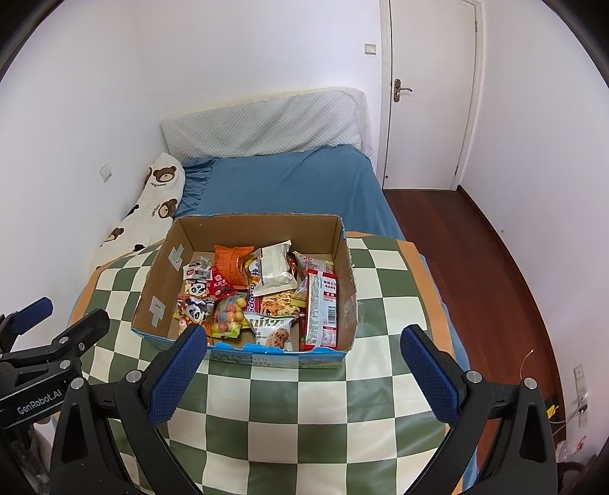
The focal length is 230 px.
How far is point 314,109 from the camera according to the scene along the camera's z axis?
4.535 feet

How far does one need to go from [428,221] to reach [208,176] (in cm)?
165.9

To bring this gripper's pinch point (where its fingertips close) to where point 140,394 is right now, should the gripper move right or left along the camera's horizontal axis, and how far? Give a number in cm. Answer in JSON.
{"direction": "left", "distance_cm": 5.8}

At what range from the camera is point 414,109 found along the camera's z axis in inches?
54.96

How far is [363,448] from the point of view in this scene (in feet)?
0.875

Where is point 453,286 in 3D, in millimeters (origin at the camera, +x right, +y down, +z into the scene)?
(951, 188, 1268)

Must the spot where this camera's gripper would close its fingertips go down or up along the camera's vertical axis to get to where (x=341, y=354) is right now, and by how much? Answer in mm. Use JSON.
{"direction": "down", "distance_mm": 87}

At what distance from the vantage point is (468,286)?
1252mm

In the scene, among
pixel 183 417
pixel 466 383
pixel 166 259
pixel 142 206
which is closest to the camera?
pixel 466 383

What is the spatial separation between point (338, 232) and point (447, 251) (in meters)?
1.402

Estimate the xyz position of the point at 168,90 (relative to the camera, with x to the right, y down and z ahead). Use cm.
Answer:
(-99.1, -122.1, 119.4)

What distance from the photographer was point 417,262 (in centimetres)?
49.3

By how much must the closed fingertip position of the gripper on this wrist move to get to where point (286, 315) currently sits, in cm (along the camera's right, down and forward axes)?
(-2.9, 6.0, 25.5)

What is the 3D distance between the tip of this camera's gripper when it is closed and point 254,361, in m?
0.242

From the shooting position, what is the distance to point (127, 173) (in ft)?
3.615

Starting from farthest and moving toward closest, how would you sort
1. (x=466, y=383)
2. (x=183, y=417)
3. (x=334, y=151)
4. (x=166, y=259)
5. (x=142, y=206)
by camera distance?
(x=334, y=151) > (x=142, y=206) > (x=166, y=259) > (x=183, y=417) > (x=466, y=383)

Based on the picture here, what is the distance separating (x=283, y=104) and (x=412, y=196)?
1301 millimetres

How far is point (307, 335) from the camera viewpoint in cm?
34.7

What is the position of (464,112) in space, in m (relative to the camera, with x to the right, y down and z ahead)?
(1.340, -1.200, 1.327)

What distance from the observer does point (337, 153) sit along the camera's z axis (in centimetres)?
145.9

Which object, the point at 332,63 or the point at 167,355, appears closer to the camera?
the point at 167,355

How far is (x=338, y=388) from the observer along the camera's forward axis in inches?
13.21

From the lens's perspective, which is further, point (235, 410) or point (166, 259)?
point (166, 259)

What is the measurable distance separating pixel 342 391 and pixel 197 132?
5.925ft

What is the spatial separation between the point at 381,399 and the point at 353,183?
110.0 cm

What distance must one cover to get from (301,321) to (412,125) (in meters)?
1.811

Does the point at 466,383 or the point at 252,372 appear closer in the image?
the point at 466,383
